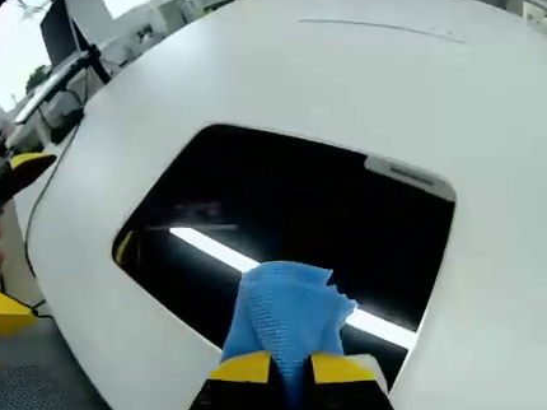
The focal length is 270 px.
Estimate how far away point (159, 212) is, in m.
0.199
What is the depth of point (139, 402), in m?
0.133
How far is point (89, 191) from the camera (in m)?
0.258
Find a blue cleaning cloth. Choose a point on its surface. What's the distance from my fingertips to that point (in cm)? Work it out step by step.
Where the fingertips would meet: pixel (300, 343), depth ≈ 12.8 cm
Blue cleaning cloth: pixel (289, 313), depth ≈ 10.4 cm
Forward = object depth − fingertip depth = 10.4 − 12.8 = -2.4 cm
Right of the fingertips ≈ -0.7 cm
Down from the fingertips ≈ -2.3 cm
Total distance = √(forward² + right² + down²) = √((-2.4)² + (-0.7)² + (-2.3)²) = 3.4 cm
